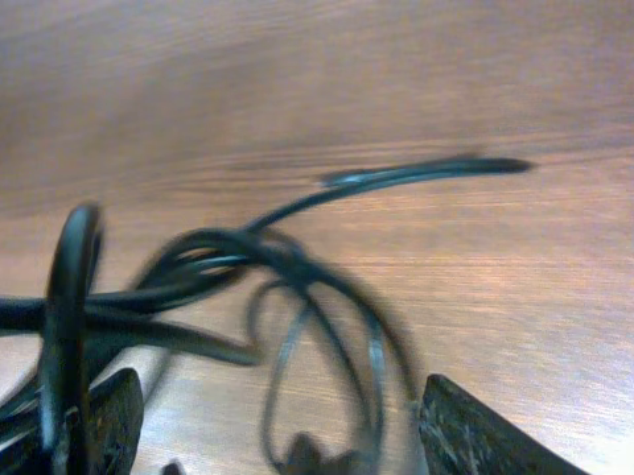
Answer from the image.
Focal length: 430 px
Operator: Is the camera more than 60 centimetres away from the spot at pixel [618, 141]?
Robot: no
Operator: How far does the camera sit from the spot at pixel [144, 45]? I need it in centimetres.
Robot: around 49.2 centimetres
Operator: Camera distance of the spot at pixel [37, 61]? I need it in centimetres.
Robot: around 55.7 centimetres
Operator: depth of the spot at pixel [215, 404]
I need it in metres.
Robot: around 0.362 metres
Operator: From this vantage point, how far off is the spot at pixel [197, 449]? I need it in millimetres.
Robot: around 359 millimetres
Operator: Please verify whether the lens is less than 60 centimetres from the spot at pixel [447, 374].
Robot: yes
